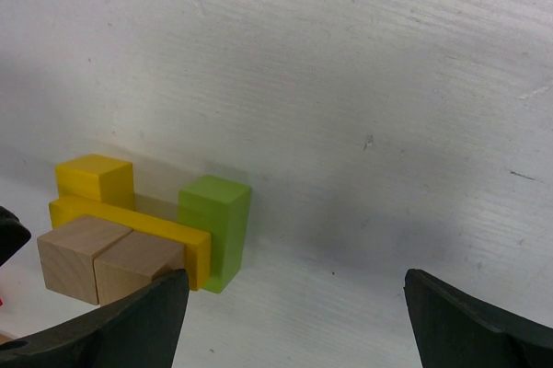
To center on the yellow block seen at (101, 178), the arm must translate left.
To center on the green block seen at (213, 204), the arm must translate left.
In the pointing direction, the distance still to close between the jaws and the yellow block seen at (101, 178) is four centimetres.
